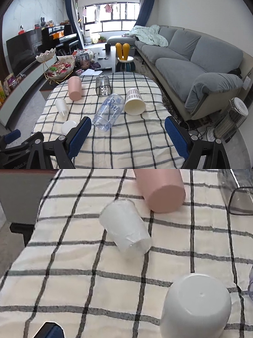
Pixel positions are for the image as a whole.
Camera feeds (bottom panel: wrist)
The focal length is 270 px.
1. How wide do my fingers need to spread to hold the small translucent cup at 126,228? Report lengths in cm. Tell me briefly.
Around 4.5 cm across.
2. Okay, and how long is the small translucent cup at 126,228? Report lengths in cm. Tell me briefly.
It's 7.8 cm long.
